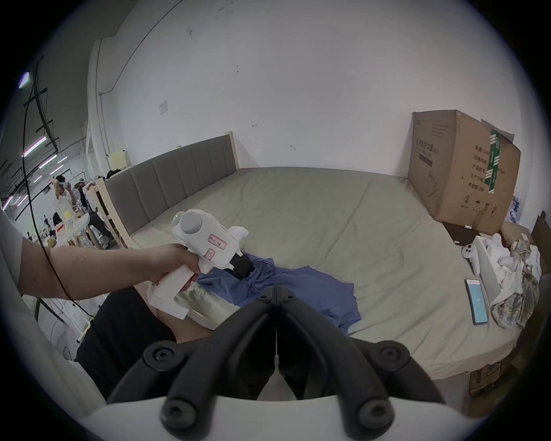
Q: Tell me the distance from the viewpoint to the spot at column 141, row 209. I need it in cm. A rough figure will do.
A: roughly 77 cm
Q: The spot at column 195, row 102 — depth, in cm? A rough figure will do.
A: roughly 134 cm
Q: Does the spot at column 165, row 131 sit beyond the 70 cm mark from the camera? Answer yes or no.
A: yes
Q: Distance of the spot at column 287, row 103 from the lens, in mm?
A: roughly 1059 mm
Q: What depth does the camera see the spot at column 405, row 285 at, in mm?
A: roughly 319 mm
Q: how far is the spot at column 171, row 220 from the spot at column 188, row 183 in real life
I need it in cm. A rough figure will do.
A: roughly 39 cm
